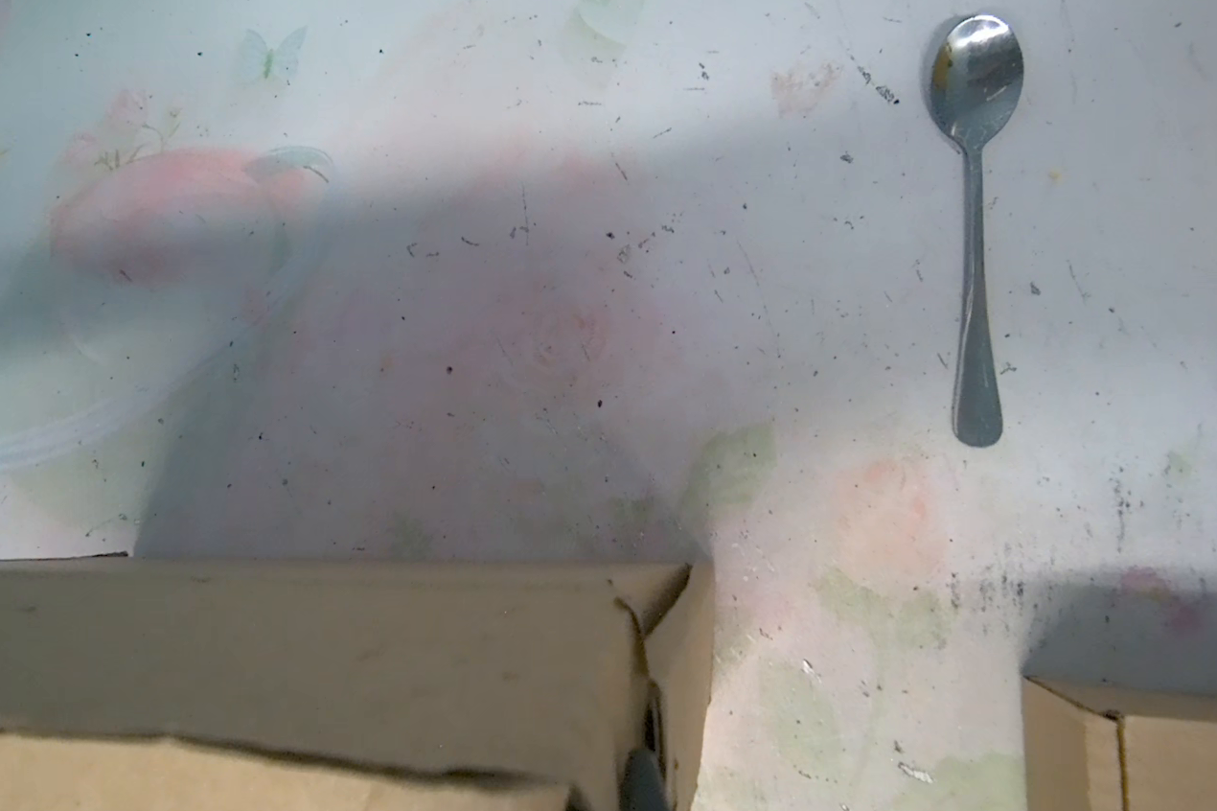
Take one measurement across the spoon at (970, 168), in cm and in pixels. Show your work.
Actual size ~ 16.1 cm
Edge pixels: (954, 431), (980, 14)
Apparent size = sqrt((980 - 954)**2 + (431 - 14)**2) = 418 px
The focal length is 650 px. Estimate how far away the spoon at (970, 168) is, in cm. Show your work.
Distance from the camera = focal length * actual size / apparent size = 650 * 16.1 / 418 = 25.0 cm
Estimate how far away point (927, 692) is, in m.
0.241
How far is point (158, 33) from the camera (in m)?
0.387
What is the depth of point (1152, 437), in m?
0.241
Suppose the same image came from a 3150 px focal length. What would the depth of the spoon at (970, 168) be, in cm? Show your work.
Distance from the camera = focal length * actual size / apparent size = 3150 * 16.1 / 418 = 121.3 cm
